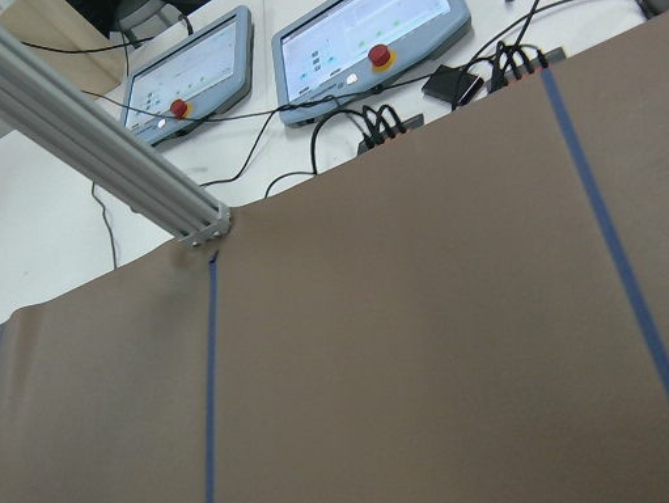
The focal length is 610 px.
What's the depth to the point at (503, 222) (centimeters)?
Its depth is about 51.2 cm.
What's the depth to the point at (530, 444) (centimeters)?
Its depth is about 42.9 cm.
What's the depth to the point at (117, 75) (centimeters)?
Its depth is about 127.7 cm.
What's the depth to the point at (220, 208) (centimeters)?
Its depth is about 70.5 cm.
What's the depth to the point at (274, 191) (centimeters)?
Its depth is about 87.7 cm.
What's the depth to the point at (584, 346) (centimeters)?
Its depth is about 43.3 cm.
